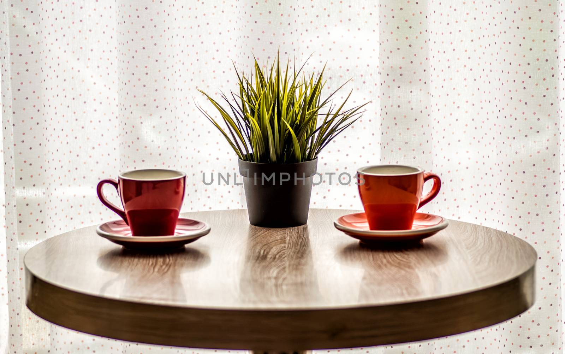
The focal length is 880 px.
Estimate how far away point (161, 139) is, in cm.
166.4
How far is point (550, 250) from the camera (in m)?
1.64
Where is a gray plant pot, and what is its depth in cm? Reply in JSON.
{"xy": [278, 192], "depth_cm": 123.2}
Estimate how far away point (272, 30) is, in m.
1.64
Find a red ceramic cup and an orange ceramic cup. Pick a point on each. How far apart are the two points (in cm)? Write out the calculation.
Red ceramic cup: at (147, 199), depth ≈ 109.5 cm
Orange ceramic cup: at (394, 194), depth ≈ 111.8 cm
Offset in the image plane ≈ 31.0 cm
Depth offset = 111.8 - 109.5 = 2.3 cm
Distance = sqrt(offset in the image plane^2 + depth offset^2) = sqrt(31.0^2 + 2.3^2) = 31.1 cm
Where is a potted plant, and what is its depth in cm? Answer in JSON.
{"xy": [280, 138], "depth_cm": 123.7}
